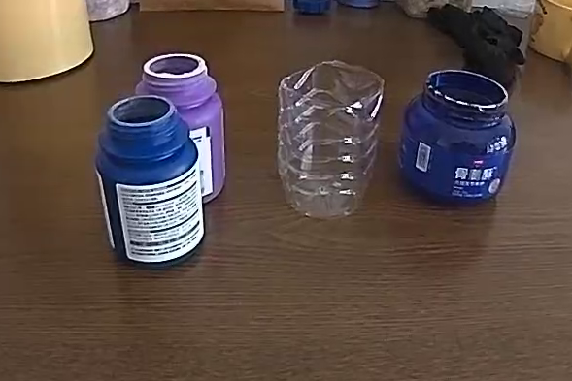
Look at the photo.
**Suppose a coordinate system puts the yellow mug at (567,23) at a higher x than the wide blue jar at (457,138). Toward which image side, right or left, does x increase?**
Right

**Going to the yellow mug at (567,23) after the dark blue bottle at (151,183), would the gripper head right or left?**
Right

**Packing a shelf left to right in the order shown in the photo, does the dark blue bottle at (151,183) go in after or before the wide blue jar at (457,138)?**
Before

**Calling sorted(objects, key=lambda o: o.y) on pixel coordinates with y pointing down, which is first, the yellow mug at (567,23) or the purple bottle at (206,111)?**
The yellow mug

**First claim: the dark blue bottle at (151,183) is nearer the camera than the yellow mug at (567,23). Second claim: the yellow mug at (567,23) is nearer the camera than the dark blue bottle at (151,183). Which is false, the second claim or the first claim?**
The second claim

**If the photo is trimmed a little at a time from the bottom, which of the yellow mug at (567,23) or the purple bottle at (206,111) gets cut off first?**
The purple bottle

